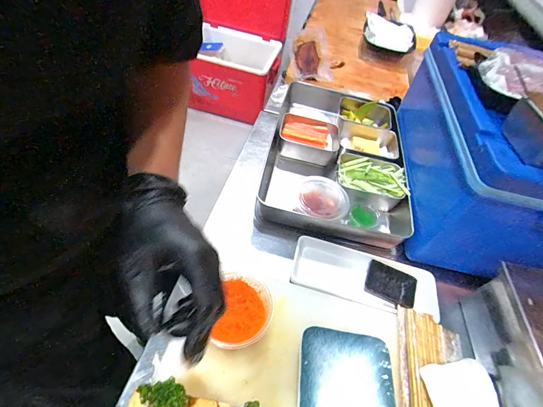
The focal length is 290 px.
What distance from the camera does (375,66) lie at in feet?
3.210

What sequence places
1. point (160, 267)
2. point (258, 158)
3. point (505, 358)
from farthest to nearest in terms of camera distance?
1. point (258, 158)
2. point (505, 358)
3. point (160, 267)

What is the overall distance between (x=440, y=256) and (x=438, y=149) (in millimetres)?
222

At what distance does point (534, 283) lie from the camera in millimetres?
551

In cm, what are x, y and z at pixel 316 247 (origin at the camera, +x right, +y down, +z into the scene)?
(8.0, 7.9, 52.5)

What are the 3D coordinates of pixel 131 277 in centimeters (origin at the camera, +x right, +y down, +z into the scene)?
(-11.3, 5.9, 23.6)

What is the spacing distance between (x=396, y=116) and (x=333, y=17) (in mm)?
752

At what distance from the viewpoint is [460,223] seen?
0.501 metres

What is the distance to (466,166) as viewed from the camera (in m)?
0.420

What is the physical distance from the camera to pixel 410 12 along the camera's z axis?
123.6 centimetres

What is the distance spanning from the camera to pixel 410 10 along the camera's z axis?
1.233m

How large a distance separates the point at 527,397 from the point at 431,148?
15.51 inches

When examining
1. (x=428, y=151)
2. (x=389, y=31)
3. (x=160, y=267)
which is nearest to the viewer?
(x=160, y=267)

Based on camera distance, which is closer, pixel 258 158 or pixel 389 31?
pixel 258 158

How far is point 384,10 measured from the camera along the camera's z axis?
1.287 meters

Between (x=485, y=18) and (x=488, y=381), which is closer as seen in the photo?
(x=488, y=381)

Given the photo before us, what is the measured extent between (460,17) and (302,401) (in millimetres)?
1428

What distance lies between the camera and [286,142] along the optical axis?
2.121 ft

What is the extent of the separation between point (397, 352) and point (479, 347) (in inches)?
7.05

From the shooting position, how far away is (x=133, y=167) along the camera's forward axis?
12.60 inches

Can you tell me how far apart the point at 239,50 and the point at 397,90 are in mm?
1387

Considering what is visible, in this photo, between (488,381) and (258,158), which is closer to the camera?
(488,381)

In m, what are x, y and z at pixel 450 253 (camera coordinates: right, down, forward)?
(0.349, 0.097, 0.570)
